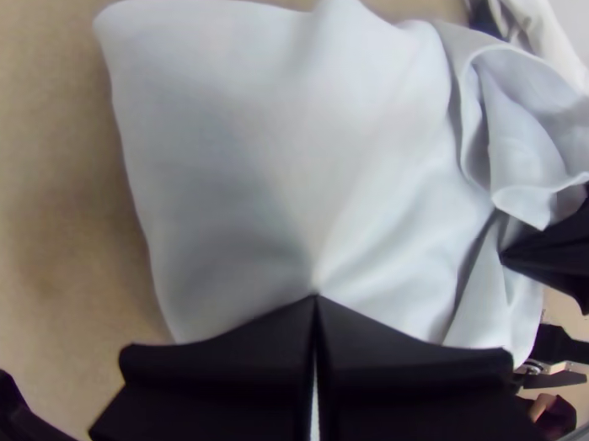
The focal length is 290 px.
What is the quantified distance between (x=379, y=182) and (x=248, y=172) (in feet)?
0.19

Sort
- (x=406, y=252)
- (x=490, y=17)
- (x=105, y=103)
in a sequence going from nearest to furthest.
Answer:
(x=105, y=103)
(x=406, y=252)
(x=490, y=17)

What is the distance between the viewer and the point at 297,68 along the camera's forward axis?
0.350 ft

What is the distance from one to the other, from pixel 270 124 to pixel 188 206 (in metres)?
0.04

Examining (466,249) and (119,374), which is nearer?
(119,374)

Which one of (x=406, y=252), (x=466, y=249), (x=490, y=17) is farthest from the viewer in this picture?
(x=490, y=17)

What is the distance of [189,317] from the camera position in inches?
3.61

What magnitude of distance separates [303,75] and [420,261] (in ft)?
0.34

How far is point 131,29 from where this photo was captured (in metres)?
0.07

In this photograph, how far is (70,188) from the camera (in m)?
0.07

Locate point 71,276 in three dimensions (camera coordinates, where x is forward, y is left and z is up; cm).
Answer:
(7.7, 7.8, -1.8)

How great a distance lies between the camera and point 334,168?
0.377ft

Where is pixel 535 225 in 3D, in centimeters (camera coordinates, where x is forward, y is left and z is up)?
(12.2, -13.5, -0.2)

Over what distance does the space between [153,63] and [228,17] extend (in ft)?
0.12

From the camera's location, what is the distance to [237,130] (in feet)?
0.33

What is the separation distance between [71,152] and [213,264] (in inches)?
2.52

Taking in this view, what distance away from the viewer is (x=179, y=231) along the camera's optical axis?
9.3cm

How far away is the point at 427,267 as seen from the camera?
14.0 centimetres

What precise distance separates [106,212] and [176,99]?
0.149 ft

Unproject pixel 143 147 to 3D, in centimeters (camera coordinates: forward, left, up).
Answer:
(8.8, 5.2, 2.5)

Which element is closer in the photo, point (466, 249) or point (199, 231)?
point (199, 231)

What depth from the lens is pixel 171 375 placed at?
0.04 m

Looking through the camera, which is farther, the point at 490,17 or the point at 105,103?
the point at 490,17
